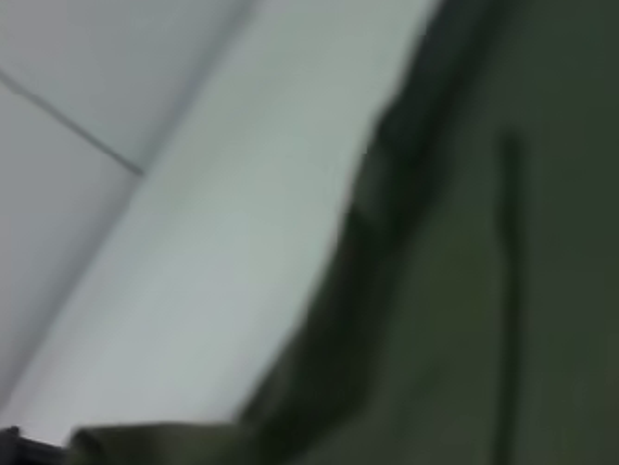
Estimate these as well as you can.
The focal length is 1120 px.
Depth to the spot at (x=416, y=169), please. Tell me briefly. Somewhere near 524 mm.
Is the spot at (x=8, y=328) out past 2000 mm from the camera? Return a boolean. false
Compared with the spot at (x=532, y=154), is the spot at (x=71, y=28) farther from the camera? Return a boolean. true
